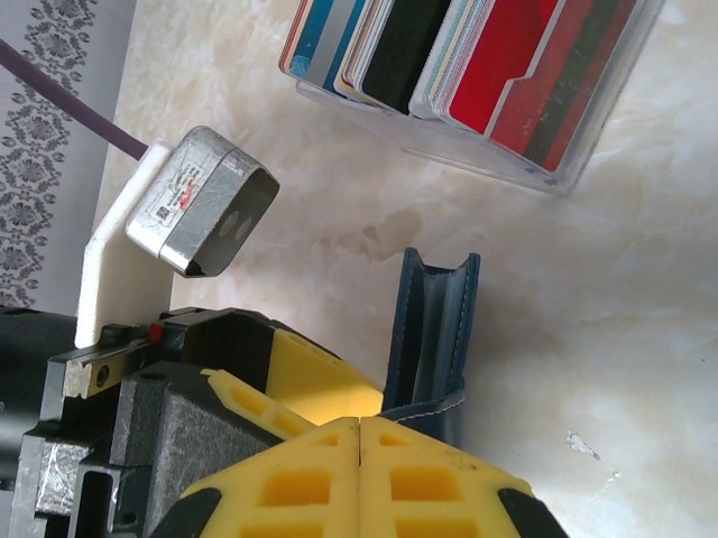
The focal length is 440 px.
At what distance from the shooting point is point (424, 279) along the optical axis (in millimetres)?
196

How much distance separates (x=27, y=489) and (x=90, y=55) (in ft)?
2.344

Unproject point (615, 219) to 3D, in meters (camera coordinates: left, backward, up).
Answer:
(-0.097, -0.166, 0.021)

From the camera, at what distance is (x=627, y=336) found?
157 millimetres

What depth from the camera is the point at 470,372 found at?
0.195 m

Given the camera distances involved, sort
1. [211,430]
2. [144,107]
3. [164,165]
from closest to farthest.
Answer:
[211,430], [164,165], [144,107]

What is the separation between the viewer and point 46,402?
0.112 m

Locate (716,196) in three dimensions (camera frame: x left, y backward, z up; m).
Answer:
(-0.120, -0.147, 0.026)

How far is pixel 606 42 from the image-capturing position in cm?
16.5

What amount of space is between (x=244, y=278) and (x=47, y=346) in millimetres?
189

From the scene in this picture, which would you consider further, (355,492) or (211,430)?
(211,430)

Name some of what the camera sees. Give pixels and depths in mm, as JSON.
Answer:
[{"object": "credit cards", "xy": [449, 56], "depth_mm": 155}, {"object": "card holder", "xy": [432, 324], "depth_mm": 192}]

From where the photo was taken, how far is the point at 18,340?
5.48 inches

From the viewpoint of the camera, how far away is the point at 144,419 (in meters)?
0.100

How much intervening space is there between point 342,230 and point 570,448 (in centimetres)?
16.2

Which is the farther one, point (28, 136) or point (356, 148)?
point (28, 136)

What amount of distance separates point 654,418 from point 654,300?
4.0cm

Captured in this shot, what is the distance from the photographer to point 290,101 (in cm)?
32.3
